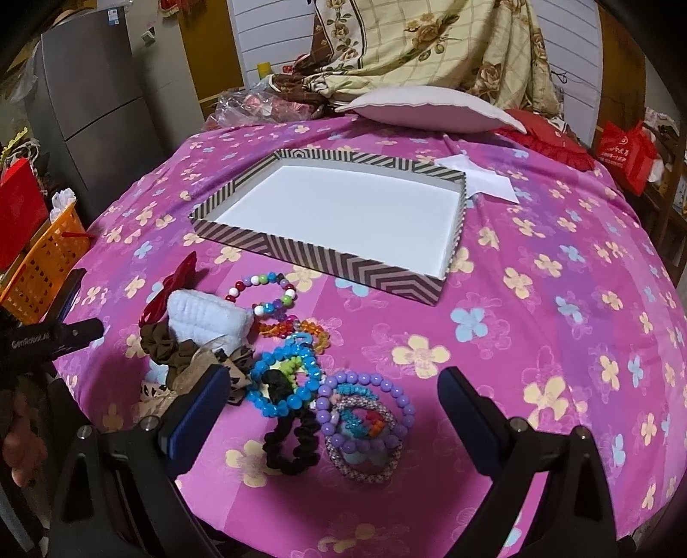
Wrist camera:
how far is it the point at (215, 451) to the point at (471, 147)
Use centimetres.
approximately 65.1 centimeters
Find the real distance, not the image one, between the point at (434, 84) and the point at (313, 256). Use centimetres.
approximately 82.7 centimeters
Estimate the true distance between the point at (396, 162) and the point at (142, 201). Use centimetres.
approximately 58.9 centimeters
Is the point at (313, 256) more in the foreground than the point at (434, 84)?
yep
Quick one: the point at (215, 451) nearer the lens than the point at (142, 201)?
yep
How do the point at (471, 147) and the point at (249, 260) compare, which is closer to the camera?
the point at (249, 260)
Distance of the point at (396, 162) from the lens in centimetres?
approximately 36.2 centimeters
